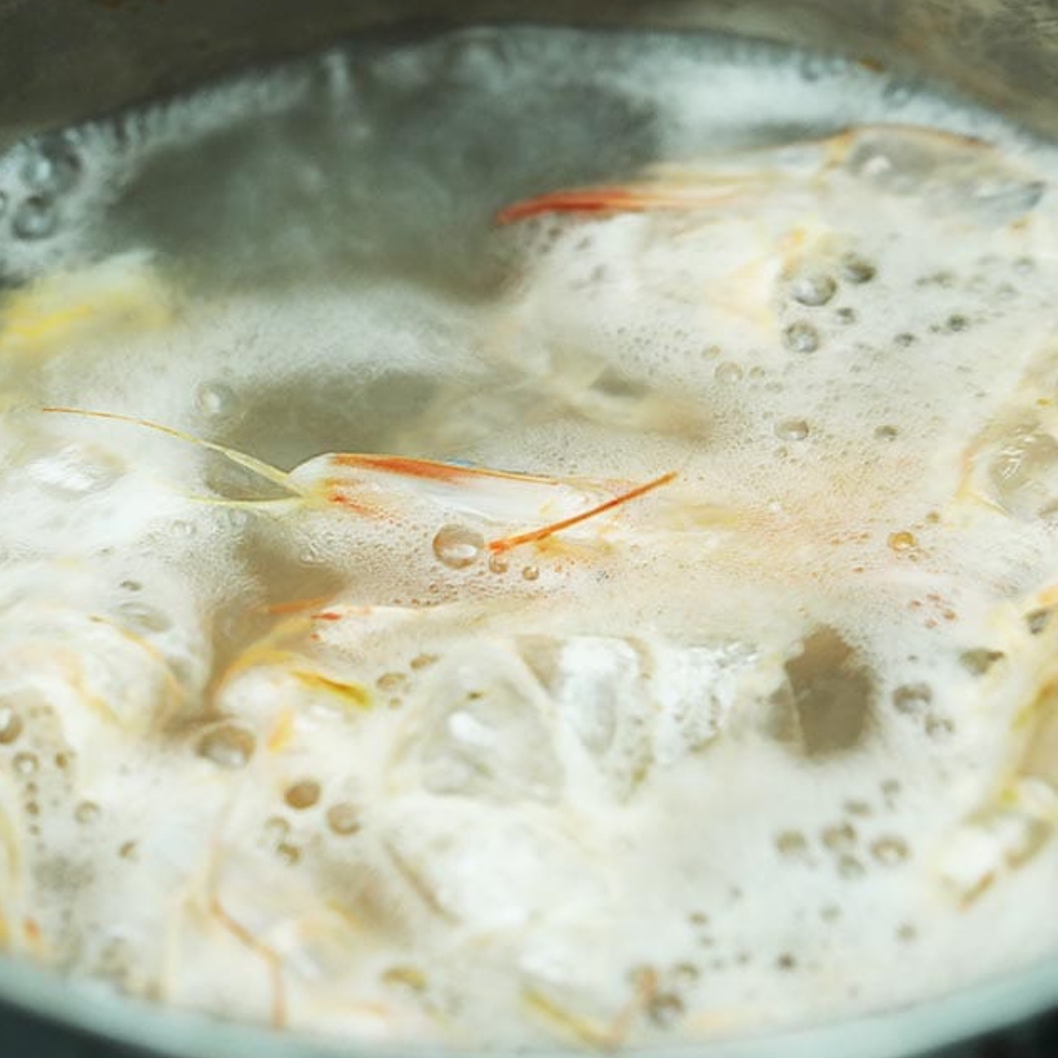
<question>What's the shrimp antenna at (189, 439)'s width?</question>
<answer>Probably around 0.1cm.</answer>
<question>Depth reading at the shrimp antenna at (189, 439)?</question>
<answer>It's roughly 37.3cm from the lens.</answer>
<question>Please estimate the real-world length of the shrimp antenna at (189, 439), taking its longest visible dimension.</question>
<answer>around 2.9cm</answer>
